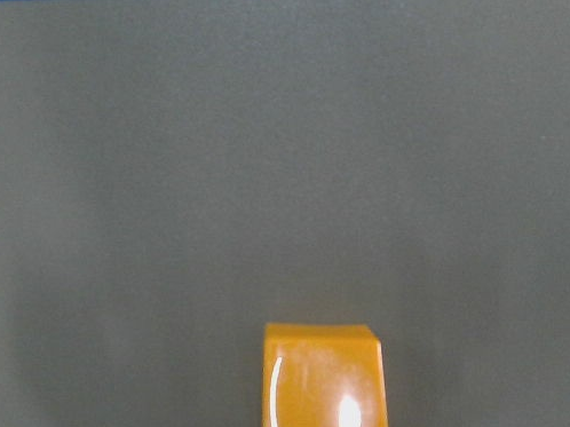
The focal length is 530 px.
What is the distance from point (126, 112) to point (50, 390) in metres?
0.09

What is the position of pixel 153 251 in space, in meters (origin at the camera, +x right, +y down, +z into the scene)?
(-0.039, 0.011, 0.159)

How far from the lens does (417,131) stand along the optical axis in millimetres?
161

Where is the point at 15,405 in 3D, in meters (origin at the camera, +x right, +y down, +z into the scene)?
(-0.081, 0.058, 0.158)

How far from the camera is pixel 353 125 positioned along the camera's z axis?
0.16 meters

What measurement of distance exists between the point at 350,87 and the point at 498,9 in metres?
0.05

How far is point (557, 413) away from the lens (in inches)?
6.43

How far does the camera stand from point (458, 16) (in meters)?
0.16

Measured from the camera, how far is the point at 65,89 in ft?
0.52

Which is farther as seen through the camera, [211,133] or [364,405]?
[211,133]

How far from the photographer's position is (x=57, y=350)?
15.8 centimetres

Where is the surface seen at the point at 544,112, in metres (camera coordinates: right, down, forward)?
(0.079, -0.031, 0.162)

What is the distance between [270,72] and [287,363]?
0.09 m

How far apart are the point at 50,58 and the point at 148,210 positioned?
0.05 metres

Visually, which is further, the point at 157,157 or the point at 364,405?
the point at 157,157

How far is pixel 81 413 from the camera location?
0.16m

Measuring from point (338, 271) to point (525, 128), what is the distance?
2.83 inches

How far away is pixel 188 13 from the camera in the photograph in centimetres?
15.9

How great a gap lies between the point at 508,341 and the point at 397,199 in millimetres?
55

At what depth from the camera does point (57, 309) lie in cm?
15.8
